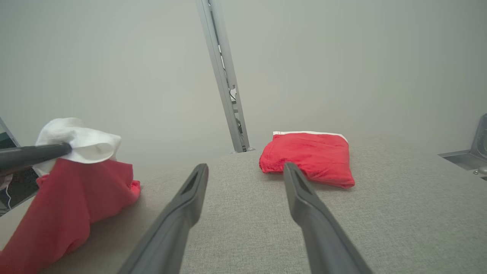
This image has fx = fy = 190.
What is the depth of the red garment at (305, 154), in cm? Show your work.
Actual size ≈ 14.4 cm
Endpoints: (265, 147), (348, 163)
Apparent size = √((348 − 265)² + (163 − 147)²) = 85 px
Distance from the camera = focal length × actual size ÷ apparent size = 190 × 14.4 ÷ 85 = 32.2 cm
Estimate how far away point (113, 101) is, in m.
0.719
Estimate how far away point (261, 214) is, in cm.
26.5
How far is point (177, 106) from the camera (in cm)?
72.5
